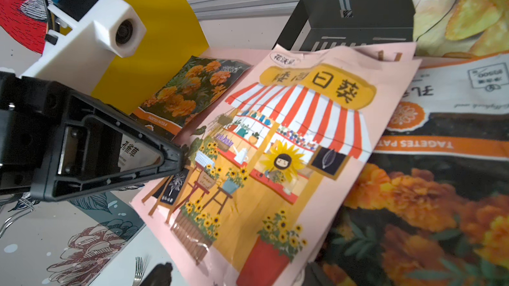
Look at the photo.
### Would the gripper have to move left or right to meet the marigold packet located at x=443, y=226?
right

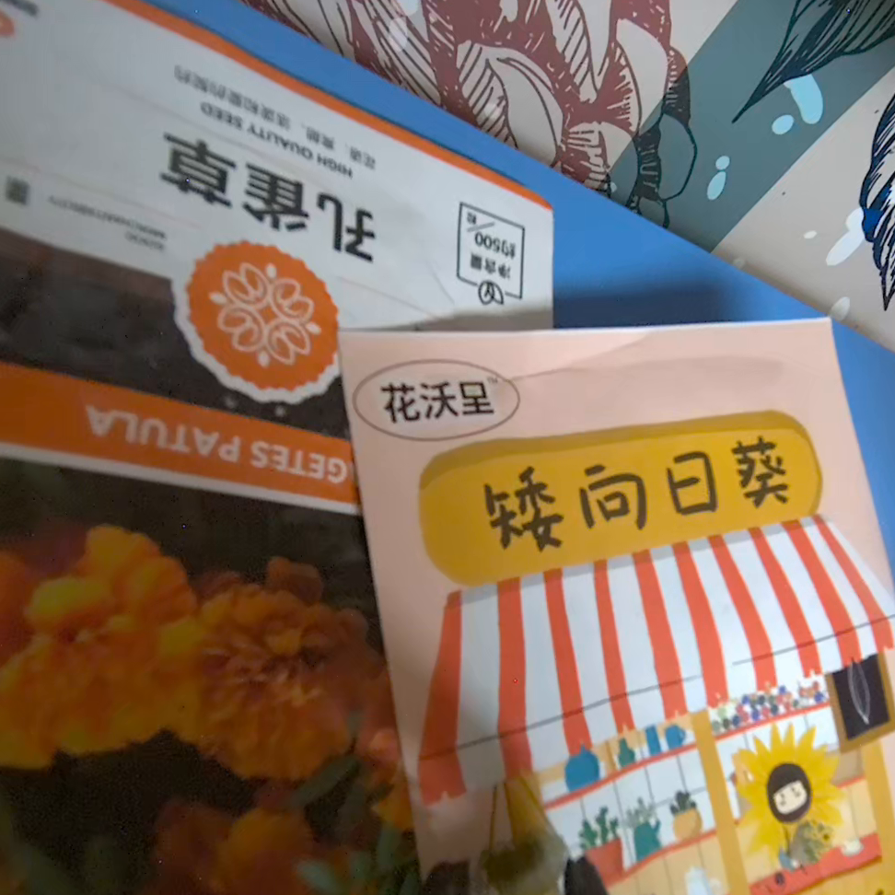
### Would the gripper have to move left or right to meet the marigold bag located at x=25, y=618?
left

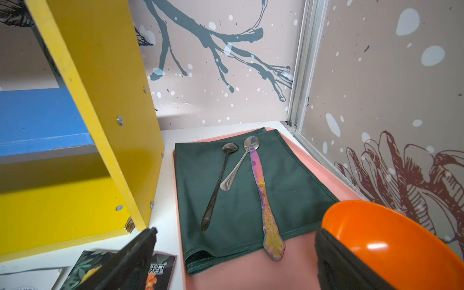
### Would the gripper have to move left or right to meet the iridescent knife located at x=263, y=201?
right

